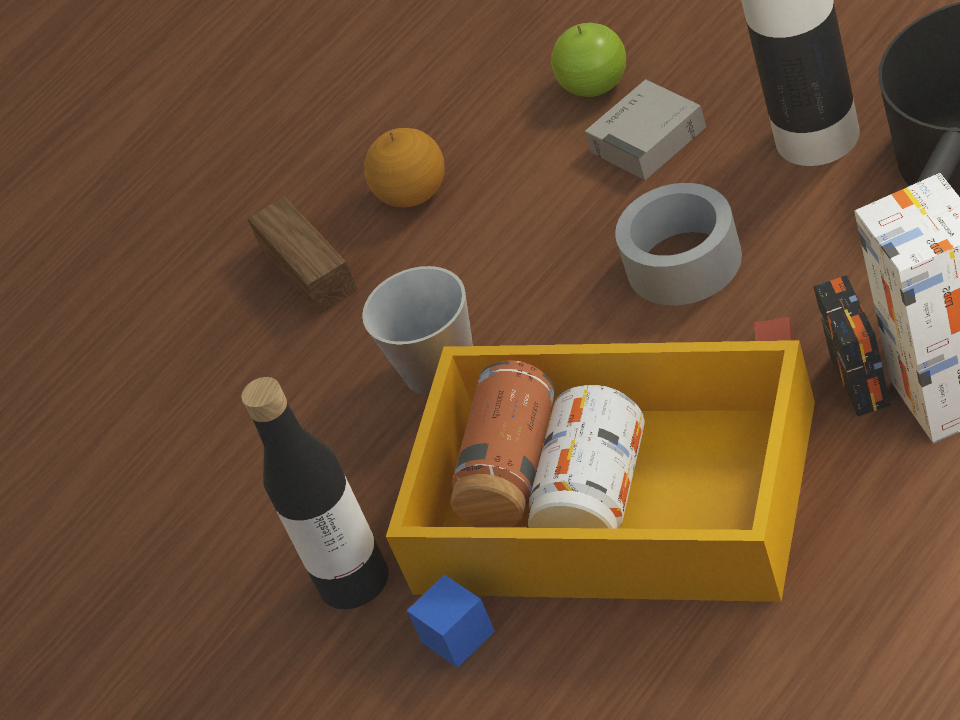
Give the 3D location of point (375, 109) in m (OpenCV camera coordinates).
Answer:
(-0.103, -0.246, 2.340)

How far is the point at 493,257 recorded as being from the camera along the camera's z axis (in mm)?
2149

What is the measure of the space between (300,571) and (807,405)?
43.5 cm

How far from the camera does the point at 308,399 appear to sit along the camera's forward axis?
208.8cm

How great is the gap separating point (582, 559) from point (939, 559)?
26.9 cm

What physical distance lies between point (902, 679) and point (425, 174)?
70.5 centimetres

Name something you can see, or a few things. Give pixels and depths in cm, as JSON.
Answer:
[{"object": "box", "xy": [645, 129], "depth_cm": 216.9}]

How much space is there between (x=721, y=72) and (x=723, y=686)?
700mm

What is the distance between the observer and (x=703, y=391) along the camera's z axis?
1.934 meters

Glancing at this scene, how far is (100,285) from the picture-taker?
2.269 m

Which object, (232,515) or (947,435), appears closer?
(947,435)

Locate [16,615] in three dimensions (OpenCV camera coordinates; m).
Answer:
(-0.391, 0.215, 2.005)

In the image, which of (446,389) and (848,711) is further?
(446,389)

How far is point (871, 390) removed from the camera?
6.198 ft

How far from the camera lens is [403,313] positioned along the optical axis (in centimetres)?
206.4

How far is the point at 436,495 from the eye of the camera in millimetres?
1929

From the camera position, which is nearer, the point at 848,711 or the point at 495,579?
the point at 848,711

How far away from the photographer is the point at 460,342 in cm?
201.3
